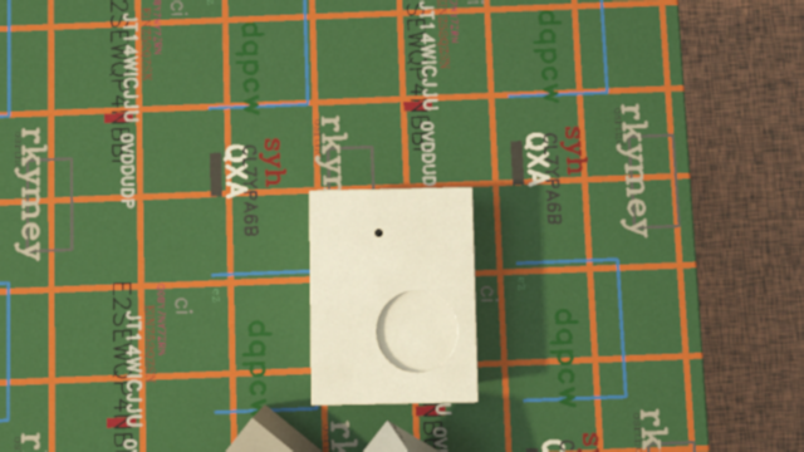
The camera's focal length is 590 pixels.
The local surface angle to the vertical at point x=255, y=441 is 90°.
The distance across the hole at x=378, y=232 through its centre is 0.005 metres.
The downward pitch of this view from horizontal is 86°.
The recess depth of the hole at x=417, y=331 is 0.005 metres.
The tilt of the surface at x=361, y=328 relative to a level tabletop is 0°.
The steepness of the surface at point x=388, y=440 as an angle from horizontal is 60°.
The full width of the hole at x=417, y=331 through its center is 0.043 metres.
